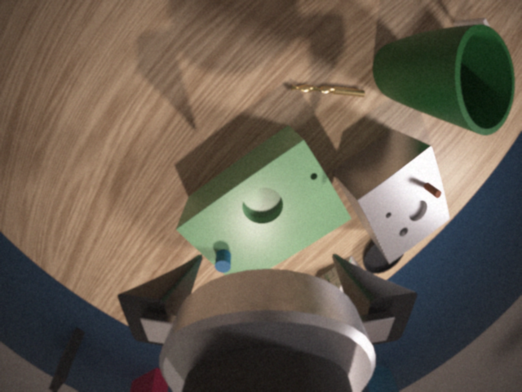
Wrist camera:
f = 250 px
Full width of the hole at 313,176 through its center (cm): 0.6
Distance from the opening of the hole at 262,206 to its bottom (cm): 1.1
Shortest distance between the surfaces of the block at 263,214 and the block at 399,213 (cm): 1.2
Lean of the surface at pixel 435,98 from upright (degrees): 1
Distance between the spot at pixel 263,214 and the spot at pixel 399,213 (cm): 13.4
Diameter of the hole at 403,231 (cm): 1.1
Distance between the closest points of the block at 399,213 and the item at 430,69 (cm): 2.7
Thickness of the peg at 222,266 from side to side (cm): 1.4
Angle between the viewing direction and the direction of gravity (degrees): 26
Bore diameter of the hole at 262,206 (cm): 3.5
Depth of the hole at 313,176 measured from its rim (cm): 0.6
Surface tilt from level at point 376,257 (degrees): 0
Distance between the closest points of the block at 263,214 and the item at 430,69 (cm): 10.0
